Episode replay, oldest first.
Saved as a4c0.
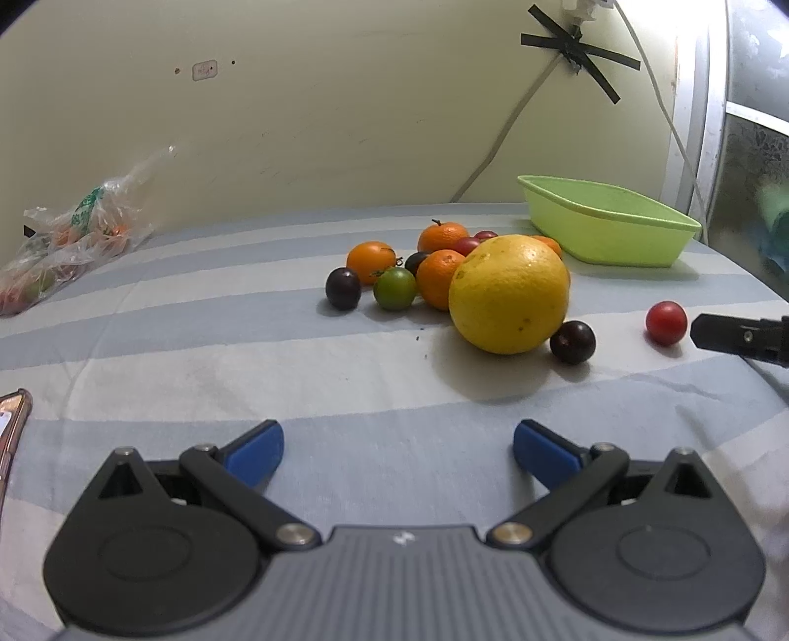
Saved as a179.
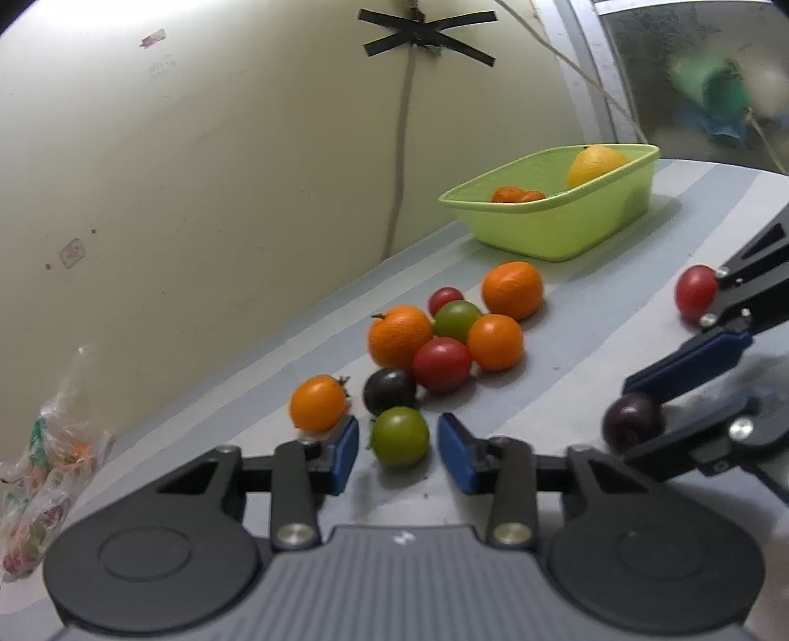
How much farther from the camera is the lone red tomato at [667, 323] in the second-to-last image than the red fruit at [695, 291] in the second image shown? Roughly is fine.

56 millimetres

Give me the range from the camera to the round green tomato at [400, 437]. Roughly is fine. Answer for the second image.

approx. 155 millimetres

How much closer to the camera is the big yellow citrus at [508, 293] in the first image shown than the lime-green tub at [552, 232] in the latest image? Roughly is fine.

69 millimetres

